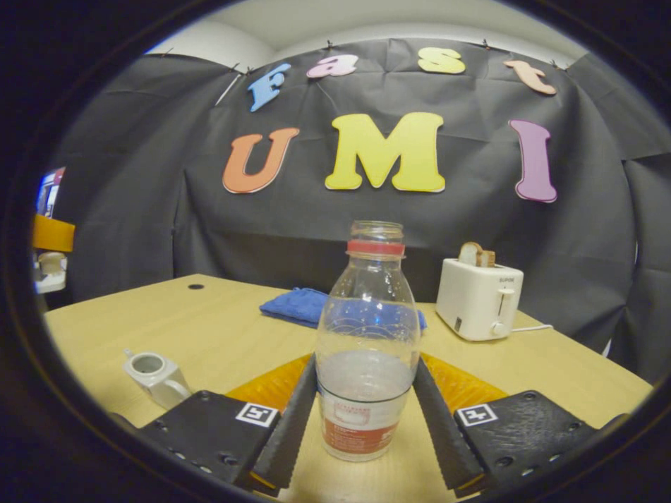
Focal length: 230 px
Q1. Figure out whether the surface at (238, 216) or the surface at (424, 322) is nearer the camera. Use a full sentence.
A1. Between the surface at (424, 322) and the surface at (238, 216), the one that comes first in depth is the surface at (424, 322).

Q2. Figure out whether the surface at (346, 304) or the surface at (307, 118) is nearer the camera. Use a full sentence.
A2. Between the surface at (307, 118) and the surface at (346, 304), the one that comes first in depth is the surface at (346, 304).

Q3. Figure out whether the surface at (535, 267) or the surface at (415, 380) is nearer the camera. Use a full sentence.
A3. Between the surface at (415, 380) and the surface at (535, 267), the one that comes first in depth is the surface at (415, 380).

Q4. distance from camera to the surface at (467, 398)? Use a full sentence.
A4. Looking through the camera, the surface at (467, 398) is about 6.8cm away.

